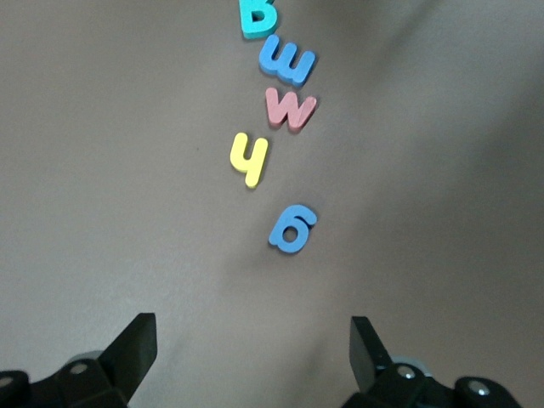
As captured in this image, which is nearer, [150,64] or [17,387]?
[17,387]

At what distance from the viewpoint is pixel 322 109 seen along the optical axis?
0.232m

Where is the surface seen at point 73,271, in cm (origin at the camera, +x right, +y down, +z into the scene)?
(-14.2, 4.5, 23.1)

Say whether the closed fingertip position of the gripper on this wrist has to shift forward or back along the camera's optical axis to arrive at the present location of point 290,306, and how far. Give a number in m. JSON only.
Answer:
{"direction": "forward", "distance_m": 0.061}

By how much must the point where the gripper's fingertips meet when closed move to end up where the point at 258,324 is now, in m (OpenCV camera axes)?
(0.000, 0.018, 0.061)

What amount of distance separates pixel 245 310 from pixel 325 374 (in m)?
0.069

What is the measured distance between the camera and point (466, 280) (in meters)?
0.222

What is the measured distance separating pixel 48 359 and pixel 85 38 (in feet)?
0.759

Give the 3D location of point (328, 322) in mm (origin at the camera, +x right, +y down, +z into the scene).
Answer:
(37, 78, 224)

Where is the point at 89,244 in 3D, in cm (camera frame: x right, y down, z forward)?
(-13.1, 2.6, 23.2)

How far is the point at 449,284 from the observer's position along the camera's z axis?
22.3 centimetres

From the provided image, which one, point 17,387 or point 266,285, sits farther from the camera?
point 266,285

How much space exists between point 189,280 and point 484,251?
0.203 m

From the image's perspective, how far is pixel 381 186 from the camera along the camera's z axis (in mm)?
227

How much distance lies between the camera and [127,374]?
0.120 m

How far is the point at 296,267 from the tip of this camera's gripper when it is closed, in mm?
70

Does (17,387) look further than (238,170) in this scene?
No

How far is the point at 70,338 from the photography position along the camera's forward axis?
0.751 ft

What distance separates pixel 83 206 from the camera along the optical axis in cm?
23.4

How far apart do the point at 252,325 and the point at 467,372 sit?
14.7 centimetres

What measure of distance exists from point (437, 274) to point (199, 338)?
0.553 ft

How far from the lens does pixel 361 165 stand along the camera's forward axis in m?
0.229

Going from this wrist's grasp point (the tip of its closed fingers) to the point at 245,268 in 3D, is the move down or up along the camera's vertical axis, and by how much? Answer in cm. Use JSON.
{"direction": "up", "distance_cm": 2.0}

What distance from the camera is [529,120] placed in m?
0.227

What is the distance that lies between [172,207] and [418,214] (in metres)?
0.171
